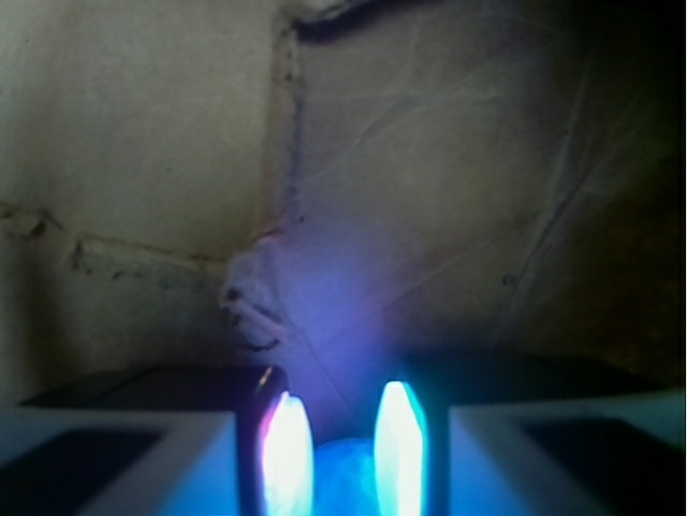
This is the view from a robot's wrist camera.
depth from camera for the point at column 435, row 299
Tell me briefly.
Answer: Somewhere near 0.066 metres.
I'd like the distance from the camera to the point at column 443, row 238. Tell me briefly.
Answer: Somewhere near 0.063 metres.
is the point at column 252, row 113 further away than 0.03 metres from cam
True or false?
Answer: true
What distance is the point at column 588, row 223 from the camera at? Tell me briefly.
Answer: About 0.064 metres.
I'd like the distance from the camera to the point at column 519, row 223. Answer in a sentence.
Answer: It's 0.065 metres away.
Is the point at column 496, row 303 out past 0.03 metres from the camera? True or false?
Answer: true
